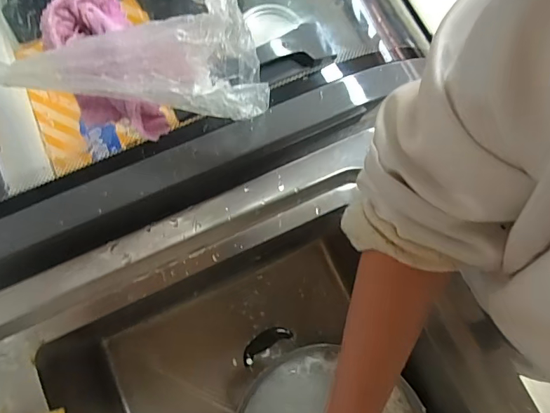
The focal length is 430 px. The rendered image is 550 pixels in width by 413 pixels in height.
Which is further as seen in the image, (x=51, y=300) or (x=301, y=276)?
(x=301, y=276)

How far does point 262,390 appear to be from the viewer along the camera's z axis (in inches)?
23.34

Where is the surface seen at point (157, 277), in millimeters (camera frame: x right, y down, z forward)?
(-133, 81, 473)

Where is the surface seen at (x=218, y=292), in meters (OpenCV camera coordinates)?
(-0.091, 0.138, 0.676)

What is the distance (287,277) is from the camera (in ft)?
2.284

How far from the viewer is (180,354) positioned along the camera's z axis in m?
0.655

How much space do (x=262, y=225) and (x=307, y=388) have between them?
10.45 inches

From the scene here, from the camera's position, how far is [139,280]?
0.470m

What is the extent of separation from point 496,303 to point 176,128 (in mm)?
347

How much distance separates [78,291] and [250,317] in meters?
0.296

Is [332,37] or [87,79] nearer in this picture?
[87,79]

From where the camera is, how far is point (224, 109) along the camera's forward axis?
1.359 ft

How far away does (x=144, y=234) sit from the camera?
477 millimetres

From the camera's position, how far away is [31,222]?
16.56 inches

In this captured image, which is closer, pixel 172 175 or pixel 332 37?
pixel 172 175

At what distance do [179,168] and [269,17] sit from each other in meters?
0.512

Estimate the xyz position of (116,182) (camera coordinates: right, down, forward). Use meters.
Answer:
(-0.166, -0.025, 0.436)

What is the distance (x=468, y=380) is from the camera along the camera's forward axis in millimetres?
487

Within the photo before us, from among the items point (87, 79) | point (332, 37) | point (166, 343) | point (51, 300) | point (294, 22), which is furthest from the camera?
point (294, 22)

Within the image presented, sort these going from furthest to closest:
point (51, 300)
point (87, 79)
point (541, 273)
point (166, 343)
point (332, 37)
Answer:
point (166, 343) → point (332, 37) → point (51, 300) → point (87, 79) → point (541, 273)

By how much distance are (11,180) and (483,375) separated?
672 millimetres

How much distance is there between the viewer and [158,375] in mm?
647

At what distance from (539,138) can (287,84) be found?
0.330m
